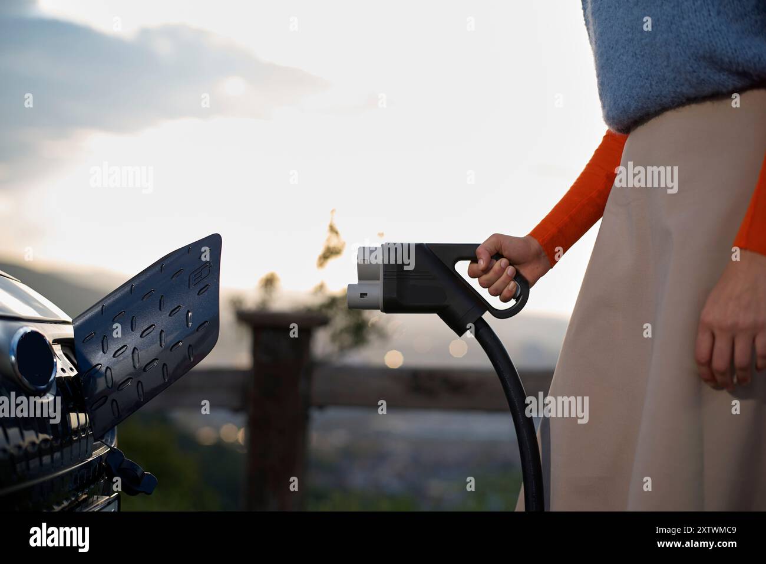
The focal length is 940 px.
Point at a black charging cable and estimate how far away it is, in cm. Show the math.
Position in the image: (517, 415)
Opposite edges: (483, 319), (543, 510)
Size in the image = √((543 - 483)² + (510 - 319)²) = 200 px
Actual size ≈ 23.6 cm
Depth = focal length × actual size / size in the image = 940 × 23.6 / 200 = 110.9 cm
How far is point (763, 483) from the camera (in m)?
1.024
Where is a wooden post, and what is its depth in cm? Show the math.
Position in the image: (278, 407)
Opposite edges: (273, 509), (283, 312)
Size in the image = √((283 - 273)² + (509 - 312)²) = 197 px
Actual size ≈ 53.9 cm
Depth = focal length × actual size / size in the image = 940 × 53.9 / 197 = 257.2 cm
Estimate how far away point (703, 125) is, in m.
1.047
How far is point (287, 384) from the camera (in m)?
2.578
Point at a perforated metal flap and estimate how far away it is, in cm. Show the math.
Position in the image: (148, 331)
Opposite edges: (87, 410), (221, 241)
Size in the image = √((221 - 87)² + (410 - 241)²) = 216 px
Actual size ≈ 25.1 cm
Depth = focal length × actual size / size in the image = 940 × 25.1 / 216 = 109.2 cm
